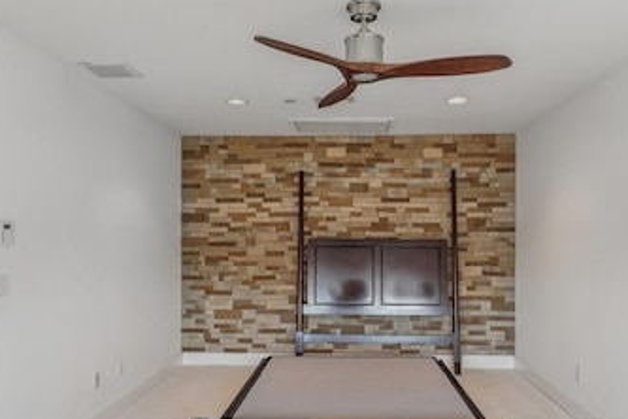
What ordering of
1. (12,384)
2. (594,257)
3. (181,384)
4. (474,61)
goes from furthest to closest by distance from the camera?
(181,384)
(594,257)
(12,384)
(474,61)

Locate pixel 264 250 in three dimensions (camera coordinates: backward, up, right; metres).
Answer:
(-5.85, -0.43, -0.50)

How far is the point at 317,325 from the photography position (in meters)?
5.74

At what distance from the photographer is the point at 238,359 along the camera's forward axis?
580 cm

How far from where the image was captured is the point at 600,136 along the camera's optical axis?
3774 mm

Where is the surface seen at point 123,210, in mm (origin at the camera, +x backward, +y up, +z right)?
(-4499, -15, -1505)

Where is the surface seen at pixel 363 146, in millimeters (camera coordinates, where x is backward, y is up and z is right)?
(-5784, 644, 514)

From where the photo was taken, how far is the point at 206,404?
14.7 ft

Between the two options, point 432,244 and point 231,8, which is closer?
point 231,8

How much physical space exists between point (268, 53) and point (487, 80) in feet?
5.03

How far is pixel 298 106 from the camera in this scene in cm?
451

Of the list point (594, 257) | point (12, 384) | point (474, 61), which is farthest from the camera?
point (594, 257)

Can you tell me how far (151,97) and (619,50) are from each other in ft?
10.5

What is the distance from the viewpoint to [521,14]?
8.73ft

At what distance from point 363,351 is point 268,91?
3.06 metres

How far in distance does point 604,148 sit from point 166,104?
3.27 meters

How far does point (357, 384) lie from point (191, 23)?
7.81ft

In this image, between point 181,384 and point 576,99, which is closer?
point 576,99

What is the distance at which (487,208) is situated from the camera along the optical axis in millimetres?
5688

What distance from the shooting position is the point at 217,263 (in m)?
5.89

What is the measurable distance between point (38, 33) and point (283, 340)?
12.4 ft

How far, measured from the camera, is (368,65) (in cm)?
249

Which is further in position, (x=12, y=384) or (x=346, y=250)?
(x=346, y=250)
